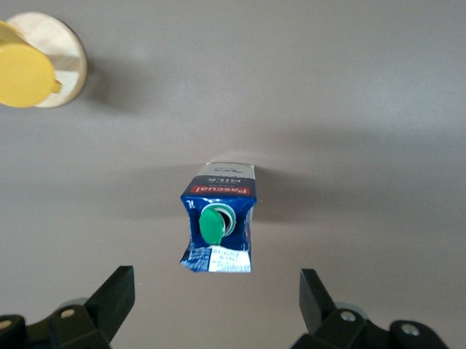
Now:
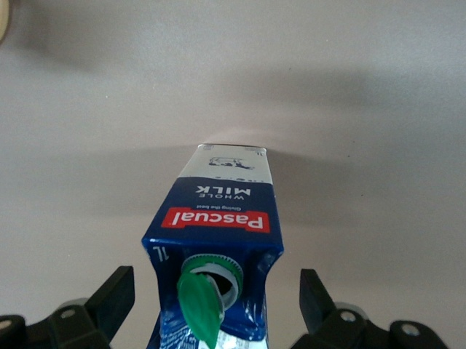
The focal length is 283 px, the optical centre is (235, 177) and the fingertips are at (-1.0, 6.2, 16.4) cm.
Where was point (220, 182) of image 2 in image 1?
[222, 177]
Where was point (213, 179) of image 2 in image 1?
[218, 176]
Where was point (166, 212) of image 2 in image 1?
[191, 187]
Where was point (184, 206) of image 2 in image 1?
[202, 185]
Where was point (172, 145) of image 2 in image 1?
[188, 164]
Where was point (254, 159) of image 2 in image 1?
[244, 169]
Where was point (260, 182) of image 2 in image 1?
[247, 178]
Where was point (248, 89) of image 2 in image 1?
[241, 125]
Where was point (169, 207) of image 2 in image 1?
[193, 186]
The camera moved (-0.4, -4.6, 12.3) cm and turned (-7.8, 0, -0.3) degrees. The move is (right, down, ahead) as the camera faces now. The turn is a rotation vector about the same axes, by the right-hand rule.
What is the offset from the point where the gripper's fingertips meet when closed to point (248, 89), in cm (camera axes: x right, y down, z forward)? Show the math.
In image 1: (241, 125)
Lens distortion: small
With the camera's turn undone = (241, 125) rotated by (7.8, 0, 0.3) degrees = (242, 84)
Disparity in x = 242 − 248 = -6 px, too small to triangulate
Estimated depth ≈ 29.0 cm
Right of the camera = (x − centre x) × depth ÷ focal length = (248 − 235) × 29.0 ÷ 283 = 1.3 cm
Down from the camera = (y − centre y) × depth ÷ focal length = (89 − 177) × 29.0 ÷ 283 = -9.0 cm
Offset = (right, down, depth) − fingertips = (1.3, -9.0, 29.0) − (-1.0, 6.2, 16.4) = (2.3, -15.2, 12.6) cm
Between the fingers? no
